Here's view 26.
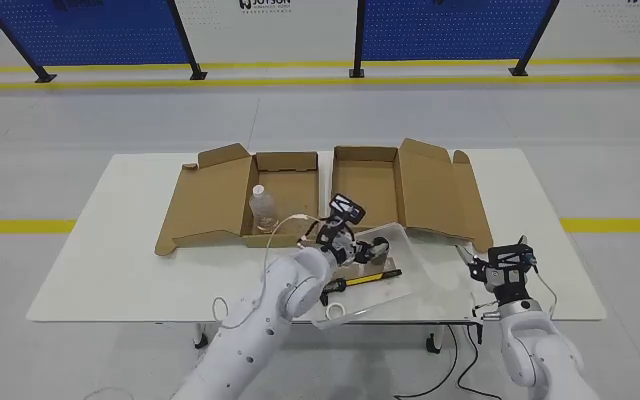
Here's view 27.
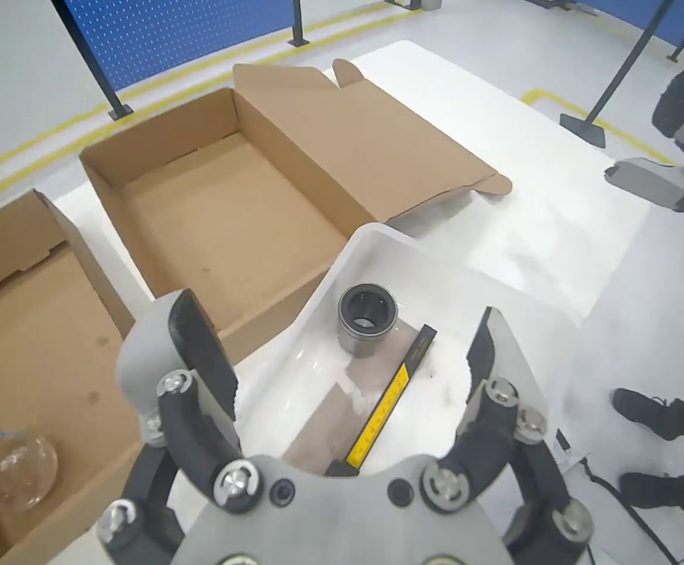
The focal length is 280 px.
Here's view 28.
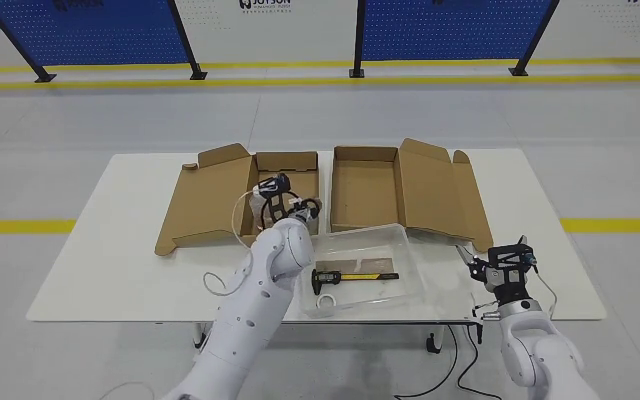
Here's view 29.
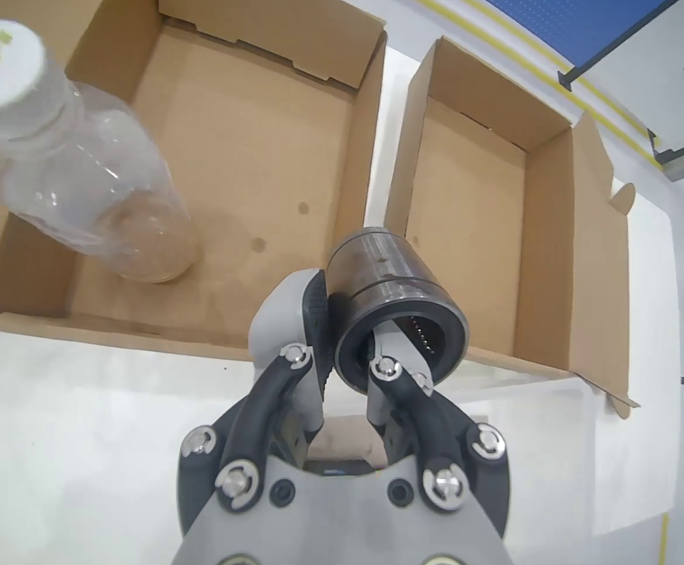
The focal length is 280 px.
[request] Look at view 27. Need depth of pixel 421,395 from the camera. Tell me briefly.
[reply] Pixel 421,395 sits about 27.5 centimetres away.
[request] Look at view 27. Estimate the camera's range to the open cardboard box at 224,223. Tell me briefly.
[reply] The camera is 36.1 centimetres from the open cardboard box at 224,223.
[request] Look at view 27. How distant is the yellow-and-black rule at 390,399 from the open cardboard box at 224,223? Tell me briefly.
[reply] About 28.9 centimetres, straight-line.
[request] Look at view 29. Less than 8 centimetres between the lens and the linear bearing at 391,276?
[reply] no
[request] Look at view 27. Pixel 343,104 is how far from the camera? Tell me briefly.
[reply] I'd say 45.8 centimetres.
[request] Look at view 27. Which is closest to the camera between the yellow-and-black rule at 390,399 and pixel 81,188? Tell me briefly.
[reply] The yellow-and-black rule at 390,399 is the nearer one.
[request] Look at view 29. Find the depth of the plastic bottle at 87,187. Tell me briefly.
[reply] I'd say 9.9 centimetres.
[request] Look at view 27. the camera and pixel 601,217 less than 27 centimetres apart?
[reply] no
